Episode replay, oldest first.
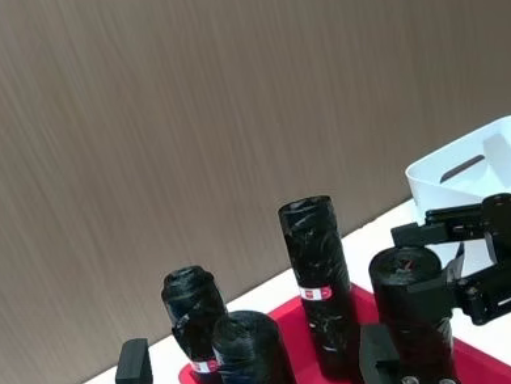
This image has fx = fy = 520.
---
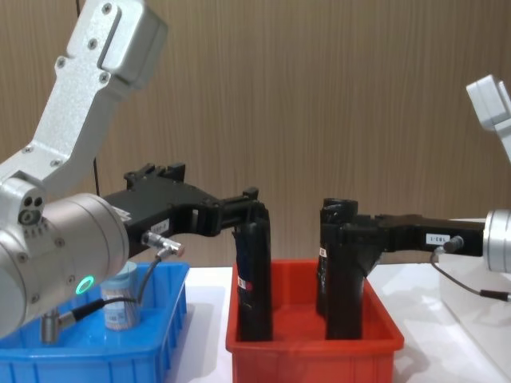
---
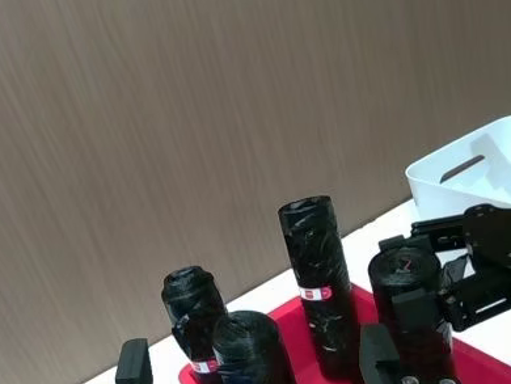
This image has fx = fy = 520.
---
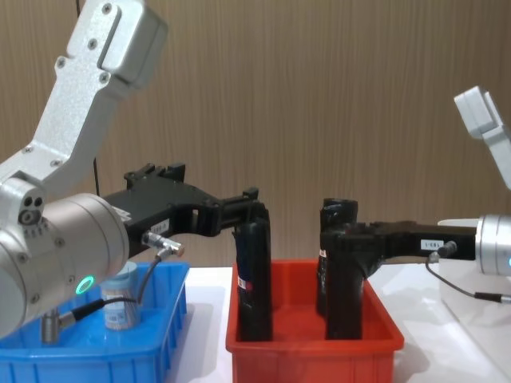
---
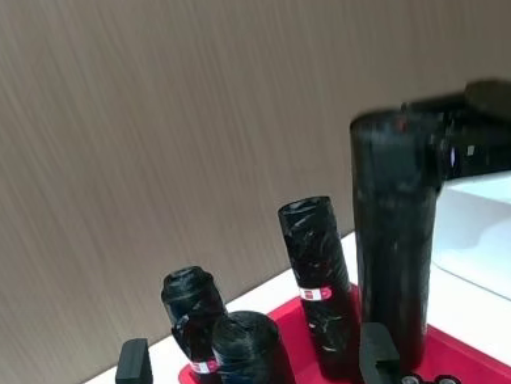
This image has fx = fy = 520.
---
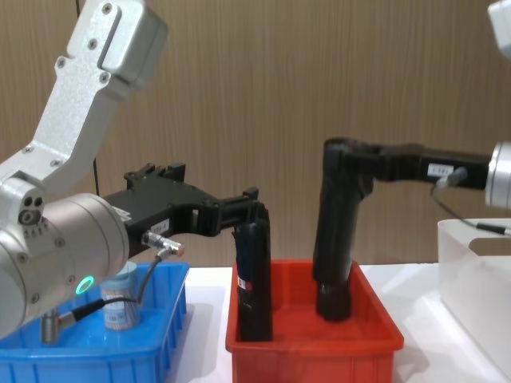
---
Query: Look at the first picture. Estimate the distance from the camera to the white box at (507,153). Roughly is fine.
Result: 0.63 m.
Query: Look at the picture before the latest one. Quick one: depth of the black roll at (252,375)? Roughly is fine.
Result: 0.29 m.
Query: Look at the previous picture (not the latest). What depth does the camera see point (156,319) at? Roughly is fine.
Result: 0.60 m.
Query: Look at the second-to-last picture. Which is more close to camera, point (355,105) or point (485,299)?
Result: Point (485,299).
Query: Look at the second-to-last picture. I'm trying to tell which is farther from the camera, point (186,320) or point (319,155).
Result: Point (319,155).
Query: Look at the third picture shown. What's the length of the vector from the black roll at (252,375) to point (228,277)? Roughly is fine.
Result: 0.34 m.
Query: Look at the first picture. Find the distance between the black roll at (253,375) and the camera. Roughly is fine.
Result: 0.29 m.
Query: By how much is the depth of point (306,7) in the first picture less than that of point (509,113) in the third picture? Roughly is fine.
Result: 0.21 m.
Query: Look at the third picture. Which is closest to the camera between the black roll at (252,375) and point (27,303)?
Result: The black roll at (252,375).
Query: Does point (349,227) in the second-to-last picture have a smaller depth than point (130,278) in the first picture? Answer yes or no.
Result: No.
